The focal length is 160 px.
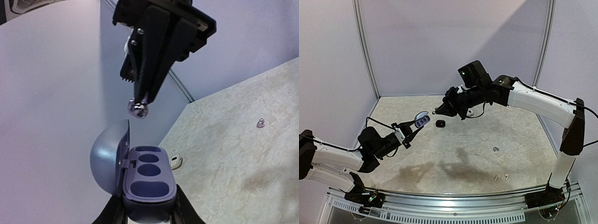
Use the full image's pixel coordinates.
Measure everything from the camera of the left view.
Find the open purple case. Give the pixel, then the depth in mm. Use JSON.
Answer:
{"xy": [148, 182], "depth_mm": 73}

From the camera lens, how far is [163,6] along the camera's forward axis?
114mm

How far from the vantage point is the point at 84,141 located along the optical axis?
57.8 cm

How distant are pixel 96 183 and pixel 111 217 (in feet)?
1.894

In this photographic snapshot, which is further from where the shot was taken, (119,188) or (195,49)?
(195,49)

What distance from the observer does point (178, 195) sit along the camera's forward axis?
0.078 metres

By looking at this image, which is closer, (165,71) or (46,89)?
(165,71)

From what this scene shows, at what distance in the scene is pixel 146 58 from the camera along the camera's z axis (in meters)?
0.121

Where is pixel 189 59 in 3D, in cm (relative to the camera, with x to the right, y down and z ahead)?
(22.7, -27.4, 82.7)

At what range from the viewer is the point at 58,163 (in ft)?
1.636

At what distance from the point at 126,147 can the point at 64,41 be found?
73.8 centimetres

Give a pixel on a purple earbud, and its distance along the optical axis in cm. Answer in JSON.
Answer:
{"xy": [138, 110], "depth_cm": 12.7}

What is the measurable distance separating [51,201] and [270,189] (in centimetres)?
64.8

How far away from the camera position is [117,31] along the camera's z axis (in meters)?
0.816

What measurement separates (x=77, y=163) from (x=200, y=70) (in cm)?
75.0

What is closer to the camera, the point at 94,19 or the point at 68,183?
the point at 68,183

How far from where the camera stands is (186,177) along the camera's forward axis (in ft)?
1.371

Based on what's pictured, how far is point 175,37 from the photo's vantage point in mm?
121

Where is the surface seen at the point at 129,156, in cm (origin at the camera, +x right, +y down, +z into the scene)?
(-1.2, 3.0, 10.0)
